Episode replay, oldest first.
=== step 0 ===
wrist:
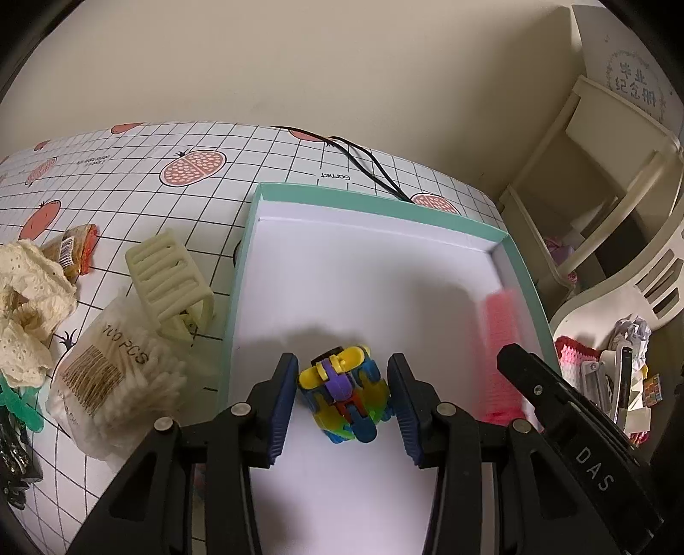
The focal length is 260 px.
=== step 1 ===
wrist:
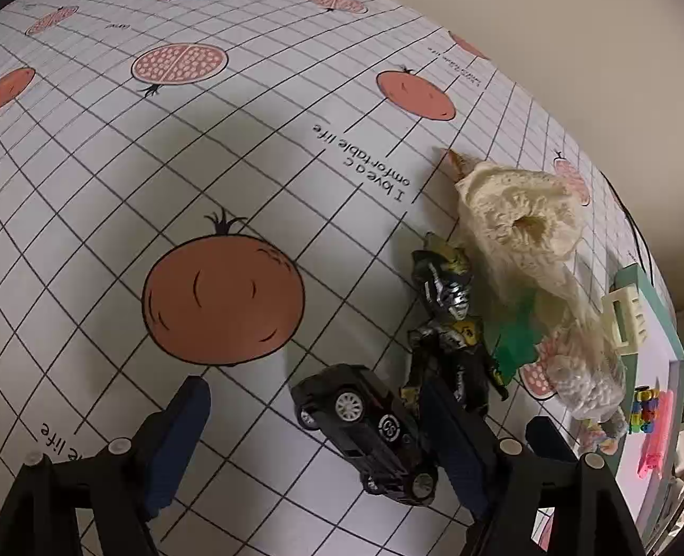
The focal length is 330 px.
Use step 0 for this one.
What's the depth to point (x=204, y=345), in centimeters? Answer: 13.0
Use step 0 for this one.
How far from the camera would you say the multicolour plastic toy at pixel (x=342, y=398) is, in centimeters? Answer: 10.0
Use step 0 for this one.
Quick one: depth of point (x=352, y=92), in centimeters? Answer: 28.8
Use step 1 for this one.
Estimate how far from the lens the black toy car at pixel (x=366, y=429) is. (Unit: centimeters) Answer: 10.5
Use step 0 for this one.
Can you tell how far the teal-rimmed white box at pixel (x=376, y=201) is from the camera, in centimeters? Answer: 18.7
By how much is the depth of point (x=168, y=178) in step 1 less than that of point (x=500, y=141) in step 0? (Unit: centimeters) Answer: 17.4
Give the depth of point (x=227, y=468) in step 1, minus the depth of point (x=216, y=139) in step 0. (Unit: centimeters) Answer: -12.7
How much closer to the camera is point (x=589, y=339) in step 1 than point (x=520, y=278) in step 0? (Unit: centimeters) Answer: 4.4
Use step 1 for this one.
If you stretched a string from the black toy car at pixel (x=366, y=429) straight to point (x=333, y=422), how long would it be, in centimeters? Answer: 1.2
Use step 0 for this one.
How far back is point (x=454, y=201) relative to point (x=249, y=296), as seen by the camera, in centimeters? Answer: 13.5
